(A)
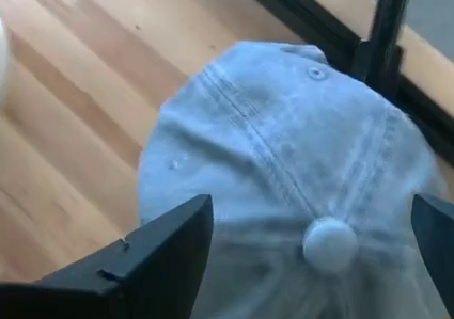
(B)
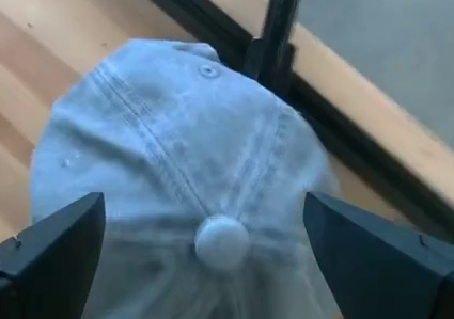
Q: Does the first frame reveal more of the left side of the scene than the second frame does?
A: Yes.
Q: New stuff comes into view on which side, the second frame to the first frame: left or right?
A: Left.
